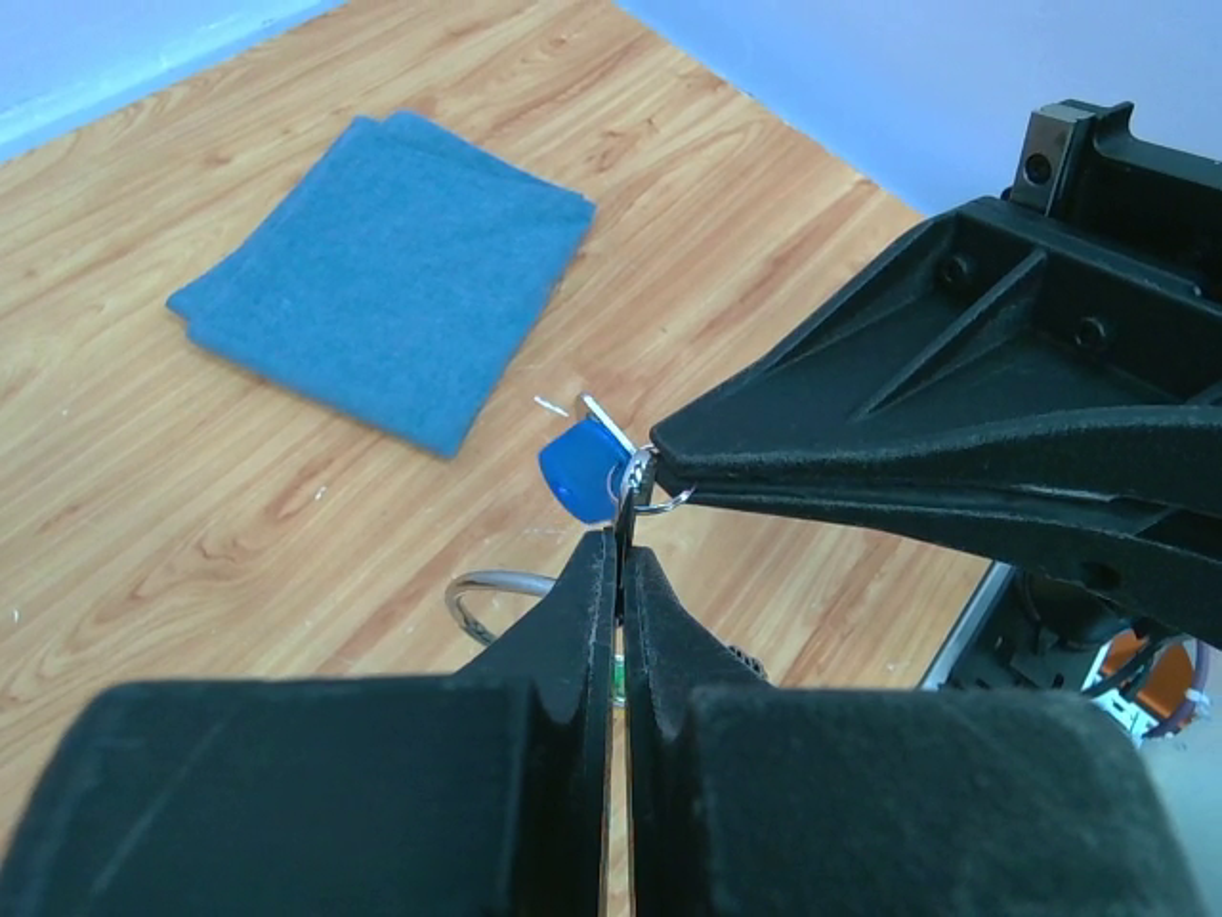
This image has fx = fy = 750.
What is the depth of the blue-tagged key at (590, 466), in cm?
14.7
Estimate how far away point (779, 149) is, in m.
0.661
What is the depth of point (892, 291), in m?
0.152
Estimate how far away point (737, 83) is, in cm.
73.8
